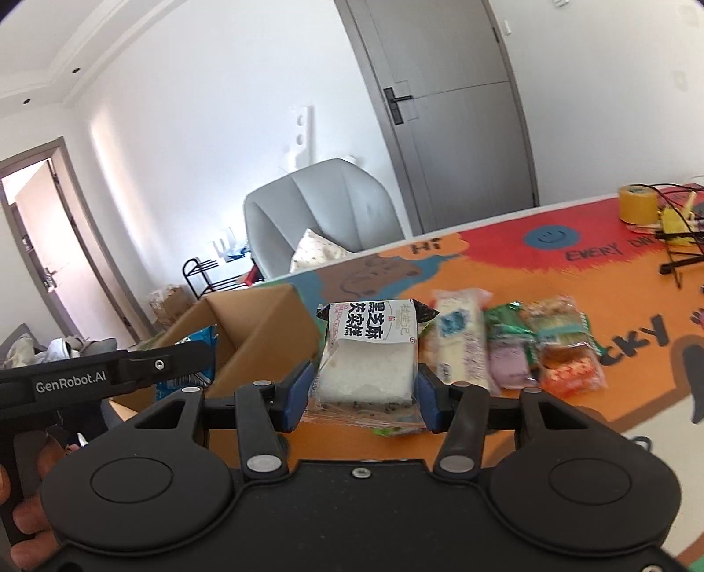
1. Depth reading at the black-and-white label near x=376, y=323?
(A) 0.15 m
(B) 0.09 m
(A)
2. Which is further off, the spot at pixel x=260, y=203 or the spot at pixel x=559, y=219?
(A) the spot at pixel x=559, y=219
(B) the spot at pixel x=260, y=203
(B)
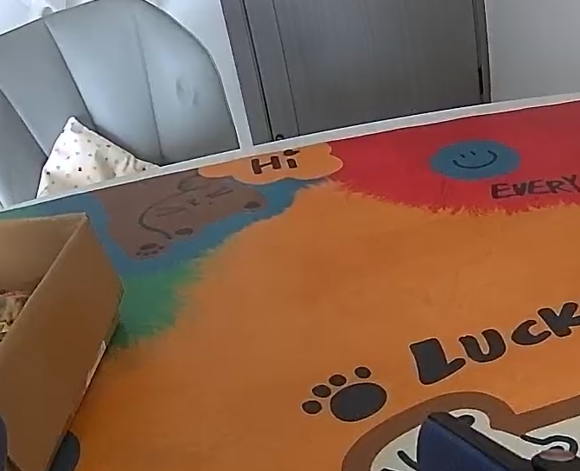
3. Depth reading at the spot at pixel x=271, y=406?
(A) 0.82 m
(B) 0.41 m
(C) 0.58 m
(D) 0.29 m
(B)
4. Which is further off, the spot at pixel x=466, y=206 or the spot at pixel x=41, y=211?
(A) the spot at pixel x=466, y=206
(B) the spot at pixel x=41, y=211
(B)
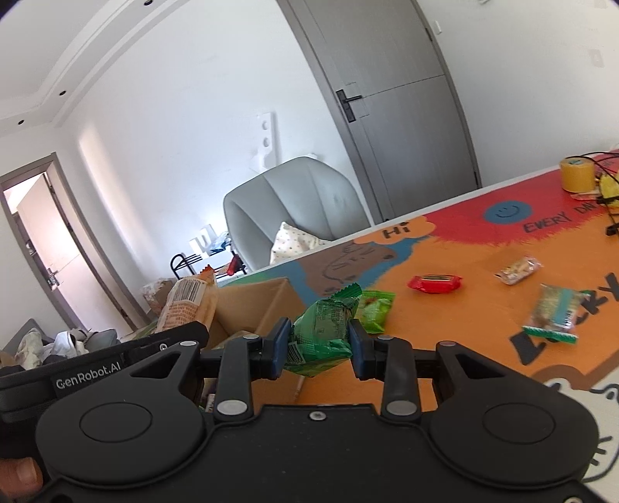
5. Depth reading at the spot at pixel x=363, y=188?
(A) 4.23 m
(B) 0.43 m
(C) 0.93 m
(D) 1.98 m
(D)
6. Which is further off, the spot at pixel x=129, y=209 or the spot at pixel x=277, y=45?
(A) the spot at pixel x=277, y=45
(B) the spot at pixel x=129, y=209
(B)
